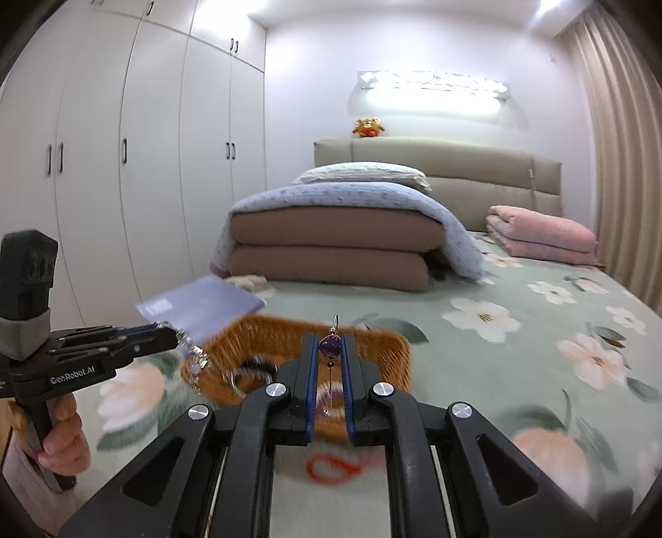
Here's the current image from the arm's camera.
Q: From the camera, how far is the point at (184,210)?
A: 127.2 cm.
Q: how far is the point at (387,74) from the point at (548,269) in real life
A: 162.7 cm.
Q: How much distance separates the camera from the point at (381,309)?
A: 57.7 cm.
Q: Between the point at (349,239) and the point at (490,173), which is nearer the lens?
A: The point at (349,239).
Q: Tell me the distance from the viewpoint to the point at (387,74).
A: 137.5 cm.
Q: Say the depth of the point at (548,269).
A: 81.3 cm.
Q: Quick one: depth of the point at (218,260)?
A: 82.1 cm.
